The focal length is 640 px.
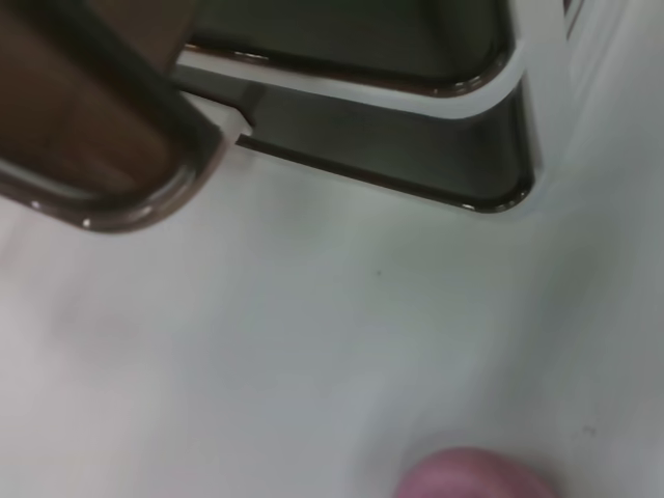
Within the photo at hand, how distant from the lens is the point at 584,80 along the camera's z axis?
28.0 centimetres

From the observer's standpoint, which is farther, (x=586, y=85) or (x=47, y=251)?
(x=47, y=251)

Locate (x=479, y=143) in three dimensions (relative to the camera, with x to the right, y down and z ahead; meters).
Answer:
(0.057, -0.034, 0.223)

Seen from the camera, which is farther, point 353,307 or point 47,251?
point 47,251

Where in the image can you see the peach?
(476, 478)

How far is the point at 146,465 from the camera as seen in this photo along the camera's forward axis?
31.0 centimetres

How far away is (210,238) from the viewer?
1.072ft

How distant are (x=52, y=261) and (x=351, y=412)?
191 millimetres

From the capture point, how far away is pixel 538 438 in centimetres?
25.8

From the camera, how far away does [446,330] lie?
279 mm

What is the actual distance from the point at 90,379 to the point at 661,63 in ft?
0.992

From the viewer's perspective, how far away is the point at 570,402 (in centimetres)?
25.8

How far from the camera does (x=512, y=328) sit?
0.887ft

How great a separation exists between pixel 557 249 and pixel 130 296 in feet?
0.686

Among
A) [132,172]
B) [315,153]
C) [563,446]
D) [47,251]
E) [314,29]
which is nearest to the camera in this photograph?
[132,172]

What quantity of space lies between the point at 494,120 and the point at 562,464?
0.457 ft

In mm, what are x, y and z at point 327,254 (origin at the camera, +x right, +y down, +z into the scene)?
(6, 6, 302)

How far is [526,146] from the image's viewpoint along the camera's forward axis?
0.768ft
